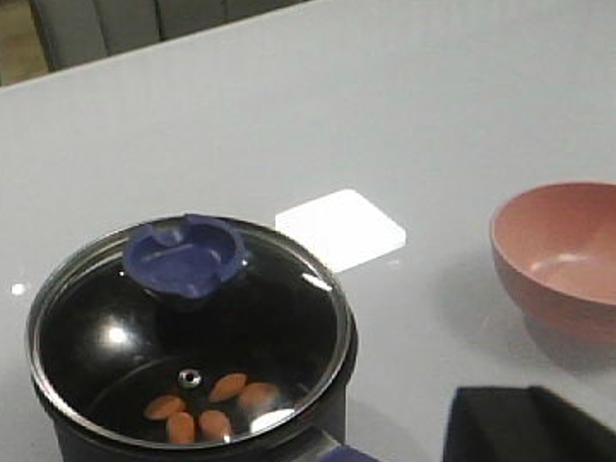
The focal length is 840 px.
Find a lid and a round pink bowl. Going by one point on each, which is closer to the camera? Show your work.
Lid: at (187, 331), depth ≈ 44.6 cm
Round pink bowl: at (606, 262), depth ≈ 56.8 cm
Depths: 44.6 < 56.8
Answer: lid
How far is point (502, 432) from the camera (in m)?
0.095
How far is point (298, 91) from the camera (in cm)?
84.9
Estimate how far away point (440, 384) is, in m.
0.505
